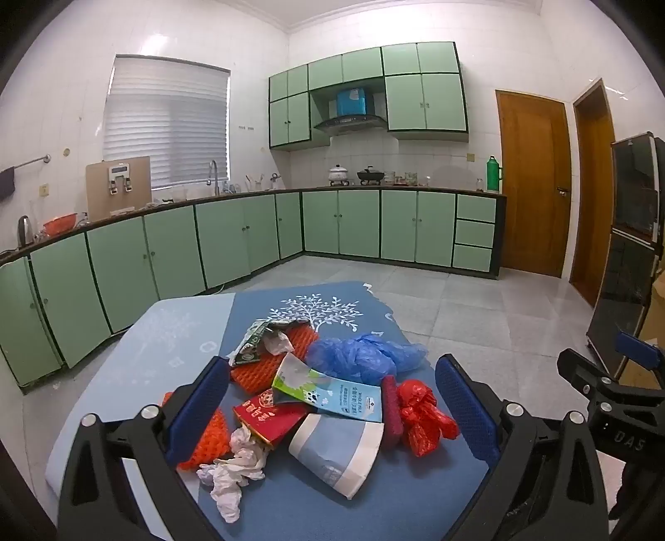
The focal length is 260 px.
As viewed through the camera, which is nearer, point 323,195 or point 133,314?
point 133,314

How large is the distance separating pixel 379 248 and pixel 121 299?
7.456 ft

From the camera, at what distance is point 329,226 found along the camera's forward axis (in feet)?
8.795

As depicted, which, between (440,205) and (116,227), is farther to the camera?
(440,205)

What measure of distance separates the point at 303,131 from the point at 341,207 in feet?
3.412

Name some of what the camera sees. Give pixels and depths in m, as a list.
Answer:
- milk carton [332,393]: 0.251 m
- crumpled blue plastic bag [366,354]: 0.296 m
- blue-clothed table [174,333]: 0.441 m
- dark wrapper [258,337]: 0.303 m
- paper cup [336,453]: 0.187 m
- red plastic bag [423,416]: 0.214 m

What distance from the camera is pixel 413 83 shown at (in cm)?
179.6

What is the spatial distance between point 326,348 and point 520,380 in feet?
3.533

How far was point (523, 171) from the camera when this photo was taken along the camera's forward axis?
1918mm

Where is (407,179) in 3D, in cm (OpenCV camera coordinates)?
(71.6, -99.1, 223.3)

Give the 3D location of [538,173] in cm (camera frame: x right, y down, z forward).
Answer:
(215.6, -115.6, 183.6)

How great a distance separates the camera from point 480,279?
2035 mm

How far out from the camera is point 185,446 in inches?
2.44

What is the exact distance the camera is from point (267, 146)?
2778 millimetres

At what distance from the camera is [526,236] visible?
2.125 meters

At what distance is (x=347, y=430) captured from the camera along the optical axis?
21.2 cm

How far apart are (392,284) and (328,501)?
1.926 meters

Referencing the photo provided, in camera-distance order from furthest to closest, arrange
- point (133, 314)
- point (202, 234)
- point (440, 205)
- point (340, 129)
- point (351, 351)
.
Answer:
point (340, 129)
point (440, 205)
point (202, 234)
point (133, 314)
point (351, 351)
